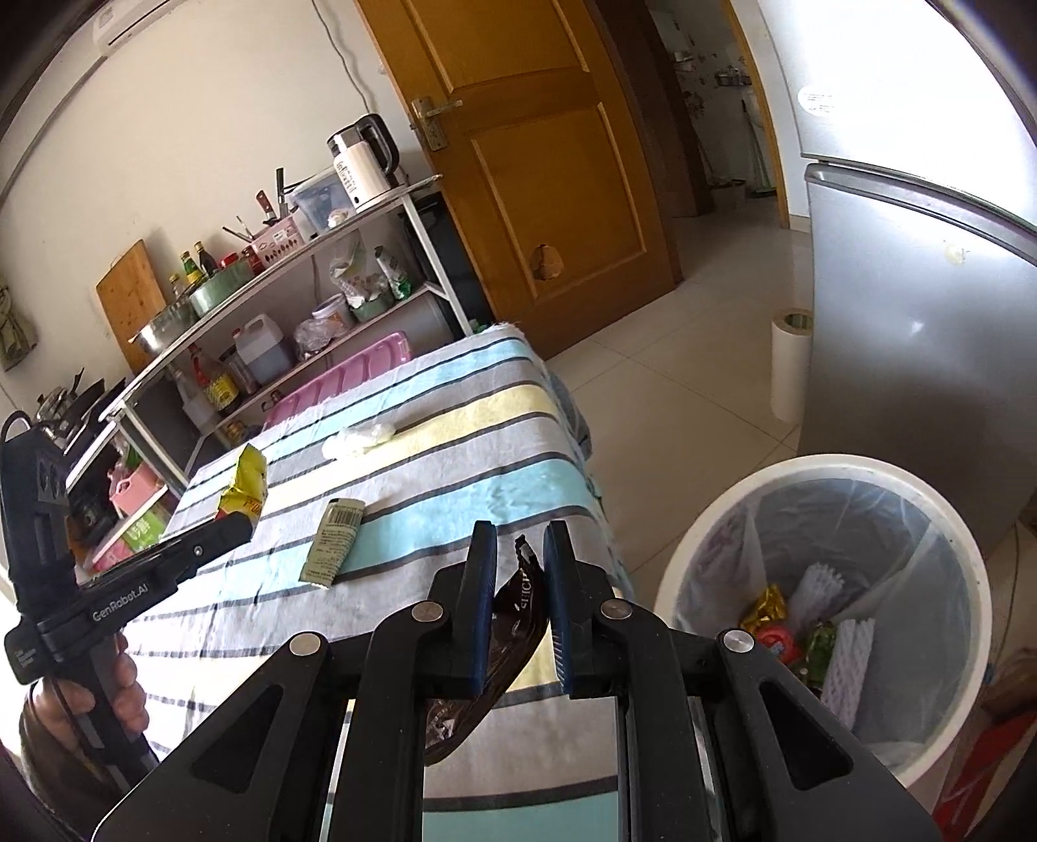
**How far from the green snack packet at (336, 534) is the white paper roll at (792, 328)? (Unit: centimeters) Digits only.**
87.5

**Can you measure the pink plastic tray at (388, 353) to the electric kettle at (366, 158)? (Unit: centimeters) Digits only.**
55.3

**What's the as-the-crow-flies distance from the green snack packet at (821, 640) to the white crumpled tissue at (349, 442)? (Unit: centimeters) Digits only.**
46.6

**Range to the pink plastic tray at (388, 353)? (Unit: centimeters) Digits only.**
108.4

